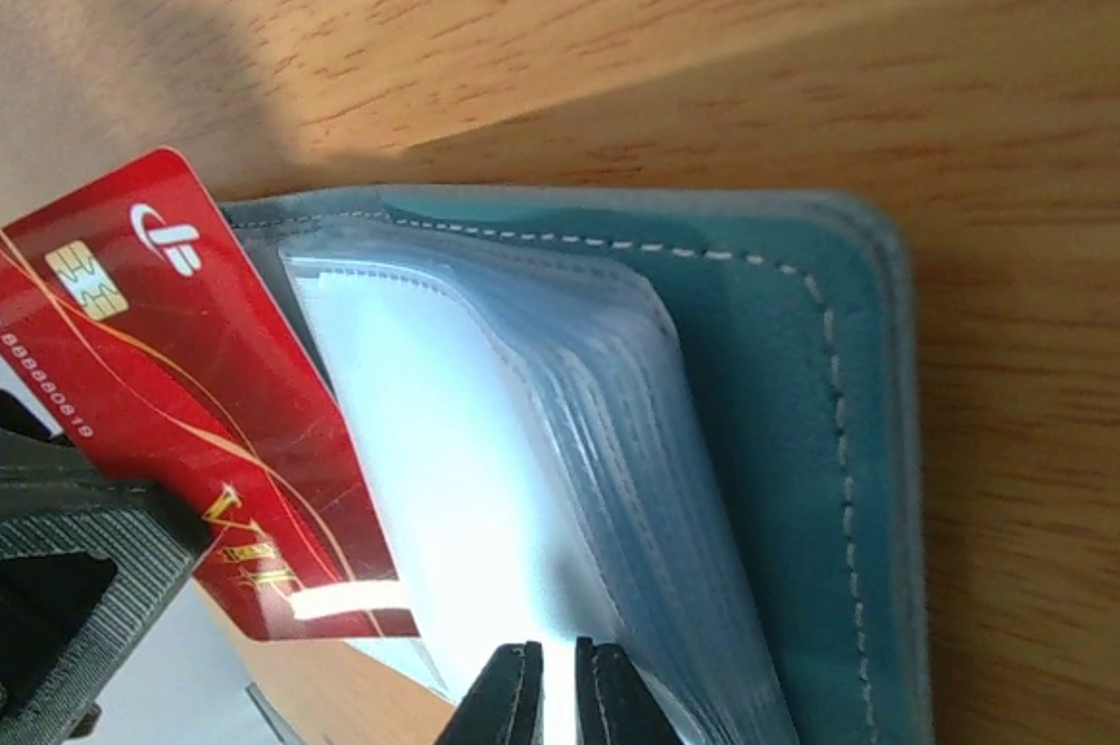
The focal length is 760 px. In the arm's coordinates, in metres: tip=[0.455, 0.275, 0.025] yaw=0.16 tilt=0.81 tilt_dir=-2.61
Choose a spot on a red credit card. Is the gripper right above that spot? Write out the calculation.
Red credit card: at (120, 298)
Spot straight below the gripper: (575, 666)
Offset right in the picture ≈ -0.074 m
Offset up in the picture ≈ 0.030 m
Picture right, in the arm's axes = (cos(yaw), sin(yaw)) = (cos(0.16), sin(0.16)) = (0.987, 0.159)
Picture up, in the arm's axes = (-sin(yaw), cos(yaw)) = (-0.159, 0.987)
Move = offset right × picture right + offset up × picture up = -0.074 × (0.987, 0.159) + 0.030 × (-0.159, 0.987) = (-0.078, 0.018) m
Target = tip + move = (0.455, 0.275) + (-0.078, 0.018) = (0.377, 0.293) m
Length of the move = √((-0.078)² + 0.018²) = 0.080 m
Lined up (within 0.02 m)? 0.080 ≥ 0.02, so no
